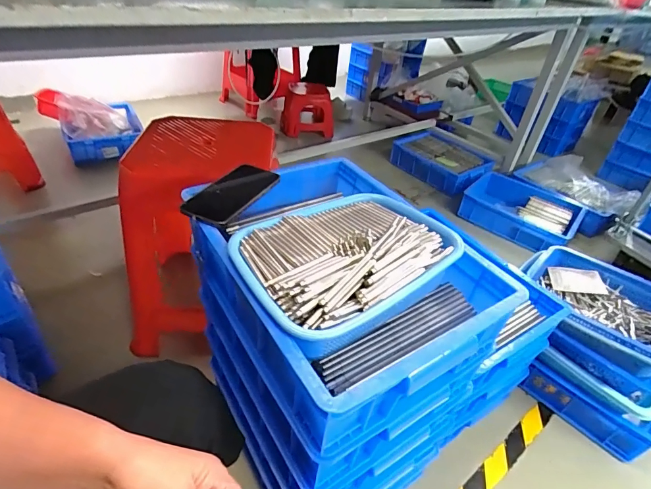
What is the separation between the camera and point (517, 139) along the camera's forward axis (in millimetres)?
1708

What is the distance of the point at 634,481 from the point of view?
0.780 meters

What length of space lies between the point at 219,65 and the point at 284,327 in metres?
1.851

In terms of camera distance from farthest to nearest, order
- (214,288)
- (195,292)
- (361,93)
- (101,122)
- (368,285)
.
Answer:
1. (361,93)
2. (101,122)
3. (195,292)
4. (214,288)
5. (368,285)

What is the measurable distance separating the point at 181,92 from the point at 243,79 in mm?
400

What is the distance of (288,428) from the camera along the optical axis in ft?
1.589

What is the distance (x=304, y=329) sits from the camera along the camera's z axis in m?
0.377

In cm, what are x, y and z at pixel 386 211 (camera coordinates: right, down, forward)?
(9.2, -4.9, 57.6)

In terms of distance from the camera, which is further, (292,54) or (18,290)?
(292,54)

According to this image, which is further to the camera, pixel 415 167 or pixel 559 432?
pixel 415 167

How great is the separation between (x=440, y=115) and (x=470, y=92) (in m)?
0.471

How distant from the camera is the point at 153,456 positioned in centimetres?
30.6

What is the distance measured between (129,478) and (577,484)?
0.887m

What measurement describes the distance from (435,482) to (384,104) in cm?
183.4

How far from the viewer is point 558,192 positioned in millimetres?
1588

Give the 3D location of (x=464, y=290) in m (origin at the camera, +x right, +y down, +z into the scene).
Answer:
(0.192, 0.063, 0.527)

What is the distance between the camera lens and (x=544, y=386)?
0.895 meters

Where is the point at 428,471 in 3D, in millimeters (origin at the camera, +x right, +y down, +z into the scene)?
(207, 454, 762)

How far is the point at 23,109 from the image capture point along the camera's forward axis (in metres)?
1.657

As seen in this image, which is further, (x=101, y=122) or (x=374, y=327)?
(x=101, y=122)

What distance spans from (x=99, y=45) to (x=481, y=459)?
3.321 ft

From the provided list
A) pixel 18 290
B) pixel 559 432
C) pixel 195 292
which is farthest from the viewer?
pixel 195 292

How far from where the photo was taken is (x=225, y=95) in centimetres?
201.9
